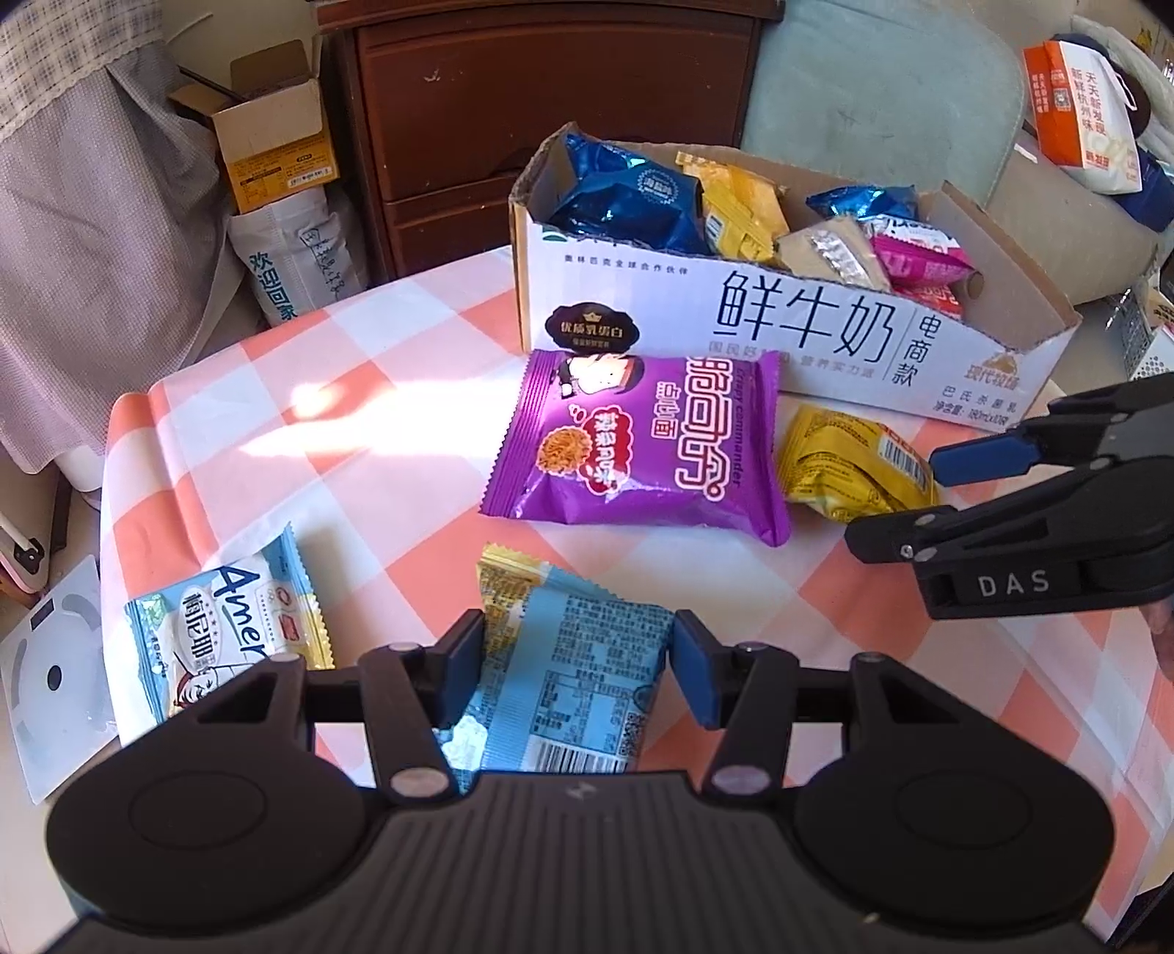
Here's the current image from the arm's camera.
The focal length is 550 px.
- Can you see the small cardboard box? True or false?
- True.
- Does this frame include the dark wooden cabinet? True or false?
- True.
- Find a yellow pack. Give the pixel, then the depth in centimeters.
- (851,461), 18.8cm
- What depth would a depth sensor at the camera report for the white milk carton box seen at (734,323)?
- About 22.3cm from the camera.
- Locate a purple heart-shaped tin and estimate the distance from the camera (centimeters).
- I don't see any purple heart-shaped tin in this image.
